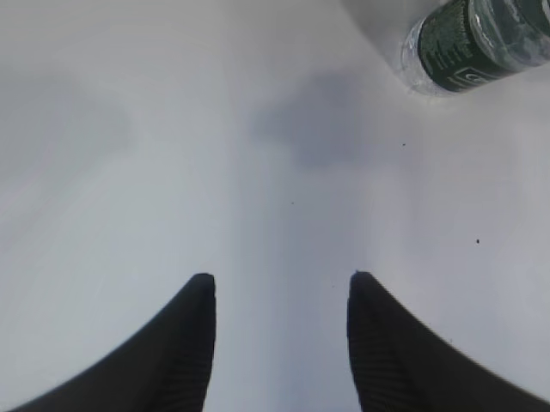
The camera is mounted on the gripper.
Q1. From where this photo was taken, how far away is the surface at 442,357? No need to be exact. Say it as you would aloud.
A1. Eight centimetres.

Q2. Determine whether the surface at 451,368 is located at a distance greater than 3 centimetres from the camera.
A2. Yes.

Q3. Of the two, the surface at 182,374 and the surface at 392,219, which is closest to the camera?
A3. The surface at 182,374.

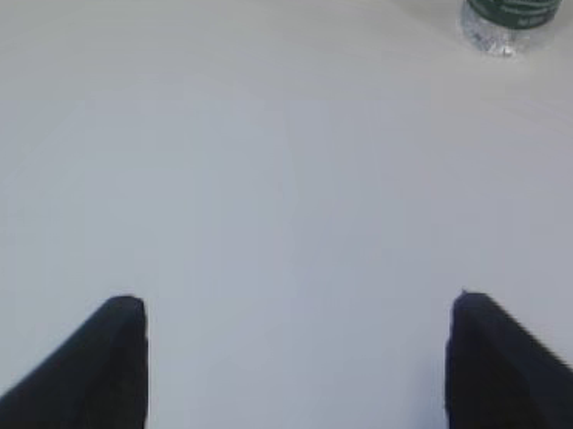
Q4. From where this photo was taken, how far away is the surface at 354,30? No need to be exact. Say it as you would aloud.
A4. Fifty-three centimetres.

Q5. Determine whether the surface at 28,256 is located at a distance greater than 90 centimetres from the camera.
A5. No.

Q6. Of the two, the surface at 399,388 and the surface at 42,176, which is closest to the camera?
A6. The surface at 399,388.

